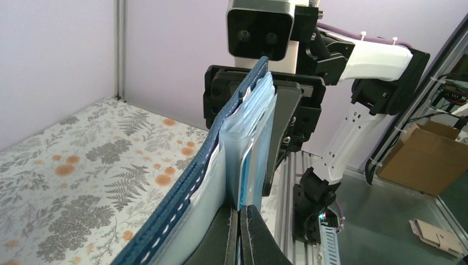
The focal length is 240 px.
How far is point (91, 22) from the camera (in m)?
0.721
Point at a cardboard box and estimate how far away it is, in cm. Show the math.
Pixel: (424, 163)
Edges: (416, 189), (438, 123)
Size in the image = √((438 − 416)² + (189 − 123)²) = 70 px
Real size ≈ 25.8 cm
Distance from the camera = focal length × real size / size in the image = 240 × 25.8 / 70 = 88.5 cm
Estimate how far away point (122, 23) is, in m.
0.826
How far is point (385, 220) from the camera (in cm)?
72.2
